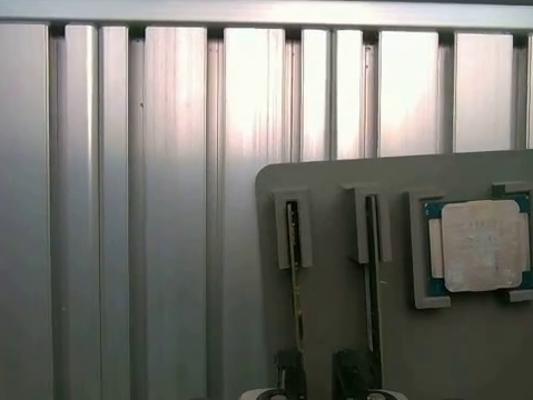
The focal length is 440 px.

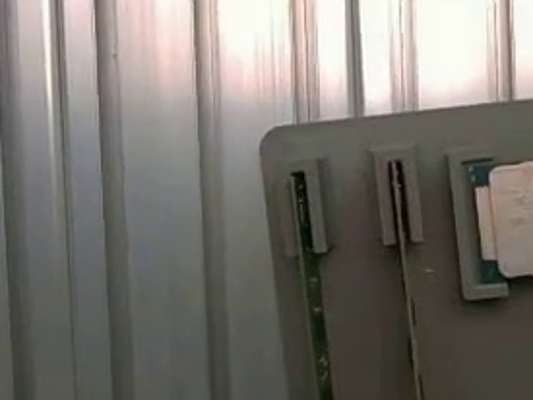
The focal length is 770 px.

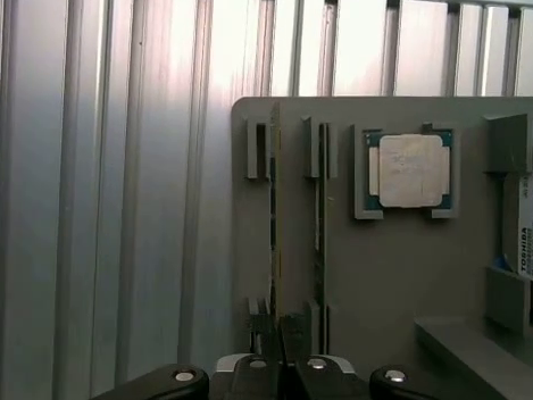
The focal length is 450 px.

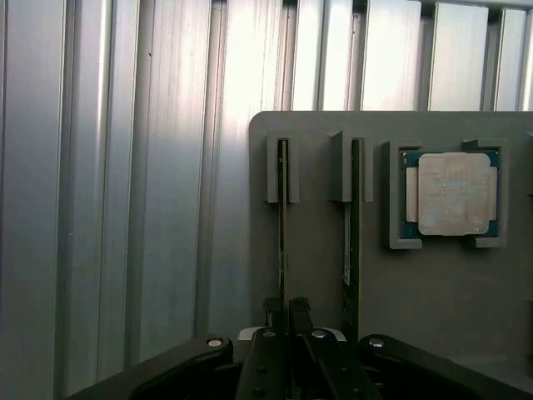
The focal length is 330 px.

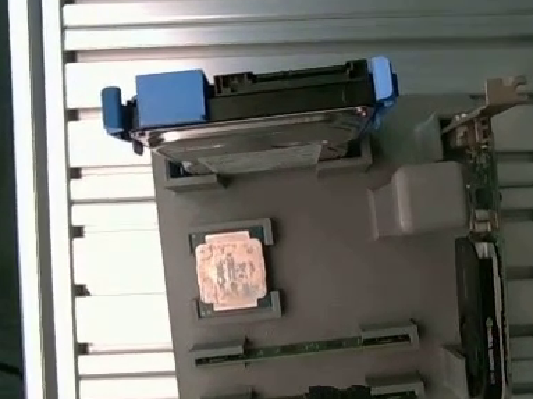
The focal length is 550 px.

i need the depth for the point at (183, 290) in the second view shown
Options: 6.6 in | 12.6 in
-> 12.6 in
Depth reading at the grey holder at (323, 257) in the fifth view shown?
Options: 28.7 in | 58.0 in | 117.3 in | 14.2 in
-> 14.2 in
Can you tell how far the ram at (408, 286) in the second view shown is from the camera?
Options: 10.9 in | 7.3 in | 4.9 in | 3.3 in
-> 10.9 in
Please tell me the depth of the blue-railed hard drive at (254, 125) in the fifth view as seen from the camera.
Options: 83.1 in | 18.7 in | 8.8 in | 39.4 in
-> 8.8 in
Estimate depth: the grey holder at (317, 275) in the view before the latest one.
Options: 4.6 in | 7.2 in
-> 7.2 in
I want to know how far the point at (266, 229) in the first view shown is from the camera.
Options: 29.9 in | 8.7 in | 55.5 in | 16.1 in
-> 8.7 in
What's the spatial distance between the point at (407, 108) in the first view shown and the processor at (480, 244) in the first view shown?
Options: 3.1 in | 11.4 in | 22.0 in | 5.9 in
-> 3.1 in
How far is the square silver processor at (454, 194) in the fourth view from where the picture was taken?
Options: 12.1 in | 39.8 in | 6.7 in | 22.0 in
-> 6.7 in
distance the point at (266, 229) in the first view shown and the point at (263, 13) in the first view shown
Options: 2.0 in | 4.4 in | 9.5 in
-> 4.4 in
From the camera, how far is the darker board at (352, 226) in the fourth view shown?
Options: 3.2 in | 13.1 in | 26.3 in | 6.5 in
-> 6.5 in
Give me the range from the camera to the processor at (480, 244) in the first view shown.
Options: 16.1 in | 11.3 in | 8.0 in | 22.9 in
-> 8.0 in
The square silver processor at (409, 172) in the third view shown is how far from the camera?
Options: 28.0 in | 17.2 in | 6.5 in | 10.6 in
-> 10.6 in
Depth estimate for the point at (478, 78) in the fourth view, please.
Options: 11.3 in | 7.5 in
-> 7.5 in
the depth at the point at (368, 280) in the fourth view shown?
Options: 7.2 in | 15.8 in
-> 7.2 in
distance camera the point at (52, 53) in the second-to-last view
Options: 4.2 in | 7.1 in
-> 7.1 in
